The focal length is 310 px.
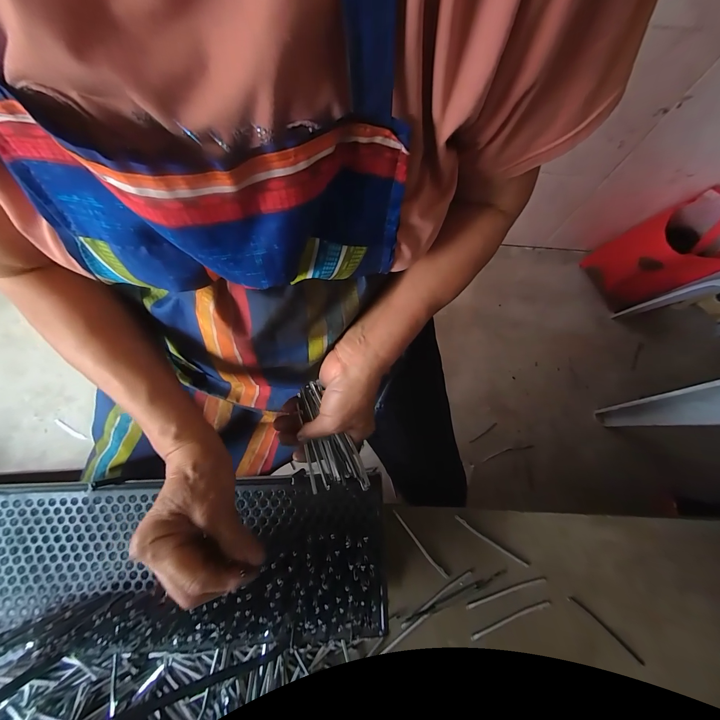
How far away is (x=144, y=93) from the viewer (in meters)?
0.120

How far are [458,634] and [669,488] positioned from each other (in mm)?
871

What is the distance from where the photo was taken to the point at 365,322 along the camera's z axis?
0.991 feet

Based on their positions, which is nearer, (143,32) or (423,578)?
(143,32)

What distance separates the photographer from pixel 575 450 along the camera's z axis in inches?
36.01

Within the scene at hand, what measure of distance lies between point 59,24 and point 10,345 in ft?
4.393

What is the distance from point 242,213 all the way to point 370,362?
16.9 centimetres

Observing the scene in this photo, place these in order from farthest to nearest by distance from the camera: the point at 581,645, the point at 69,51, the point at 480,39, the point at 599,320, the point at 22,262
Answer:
the point at 599,320 > the point at 581,645 > the point at 22,262 > the point at 480,39 > the point at 69,51

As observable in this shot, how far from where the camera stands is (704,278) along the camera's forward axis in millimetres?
770

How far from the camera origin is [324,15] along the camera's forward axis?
0.116 m

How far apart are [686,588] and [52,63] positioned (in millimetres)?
722

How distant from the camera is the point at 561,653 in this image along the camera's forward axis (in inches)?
14.68

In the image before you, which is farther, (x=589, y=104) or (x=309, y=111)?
(x=589, y=104)

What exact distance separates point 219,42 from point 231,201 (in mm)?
53

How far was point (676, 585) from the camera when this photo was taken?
1.315 ft

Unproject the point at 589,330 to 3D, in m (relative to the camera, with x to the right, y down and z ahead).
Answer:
(0.742, -0.095, 1.008)

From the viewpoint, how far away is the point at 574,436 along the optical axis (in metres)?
0.930

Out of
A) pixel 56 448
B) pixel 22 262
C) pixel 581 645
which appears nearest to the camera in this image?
pixel 22 262

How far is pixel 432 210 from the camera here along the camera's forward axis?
21.4cm

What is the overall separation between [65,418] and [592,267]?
1.718 meters

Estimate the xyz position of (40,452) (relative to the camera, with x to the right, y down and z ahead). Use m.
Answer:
(-0.910, 0.263, 0.888)

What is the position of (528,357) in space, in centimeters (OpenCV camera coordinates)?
(53.5, -0.7, 99.0)

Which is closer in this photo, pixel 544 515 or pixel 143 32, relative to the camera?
pixel 143 32
